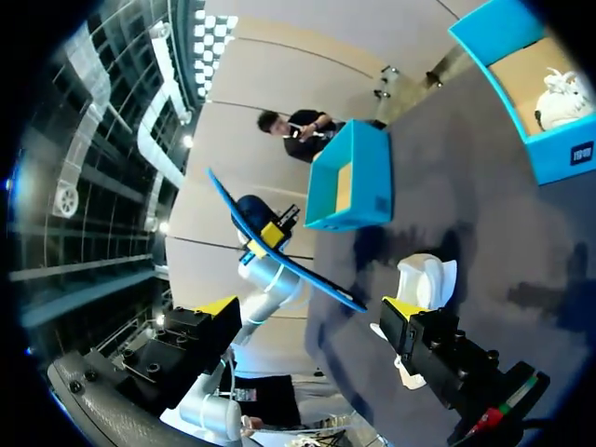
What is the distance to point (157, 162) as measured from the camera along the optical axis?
3901 mm

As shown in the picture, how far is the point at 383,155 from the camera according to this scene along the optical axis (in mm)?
541

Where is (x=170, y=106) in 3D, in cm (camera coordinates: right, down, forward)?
(-396.5, -345.8, 364.9)

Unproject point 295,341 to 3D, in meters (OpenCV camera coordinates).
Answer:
(-0.183, 1.311, 2.022)

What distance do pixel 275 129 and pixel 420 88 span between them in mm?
1415

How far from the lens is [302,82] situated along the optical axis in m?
1.65

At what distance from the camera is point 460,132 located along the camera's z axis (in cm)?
30.4

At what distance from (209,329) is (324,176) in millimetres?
848

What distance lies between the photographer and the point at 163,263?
4959 mm

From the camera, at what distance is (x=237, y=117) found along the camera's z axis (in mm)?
1640

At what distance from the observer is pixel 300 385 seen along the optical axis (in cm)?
92.9

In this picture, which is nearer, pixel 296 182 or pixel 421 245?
pixel 421 245

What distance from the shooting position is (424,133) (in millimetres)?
414

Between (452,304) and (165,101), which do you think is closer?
(452,304)

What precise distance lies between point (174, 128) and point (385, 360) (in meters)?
6.71

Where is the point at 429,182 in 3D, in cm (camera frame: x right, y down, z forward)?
(28.3, -11.0, 39.9)

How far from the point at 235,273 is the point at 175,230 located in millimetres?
688

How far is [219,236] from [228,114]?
1218 millimetres

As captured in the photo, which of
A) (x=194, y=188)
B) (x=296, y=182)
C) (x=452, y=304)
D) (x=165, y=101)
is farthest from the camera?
(x=165, y=101)

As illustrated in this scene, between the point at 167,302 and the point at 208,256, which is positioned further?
the point at 167,302

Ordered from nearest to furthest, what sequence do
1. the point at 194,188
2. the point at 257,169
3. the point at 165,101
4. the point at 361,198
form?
the point at 361,198 → the point at 194,188 → the point at 257,169 → the point at 165,101

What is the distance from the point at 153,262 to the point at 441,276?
7.04m

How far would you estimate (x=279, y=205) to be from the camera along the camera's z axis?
1924mm
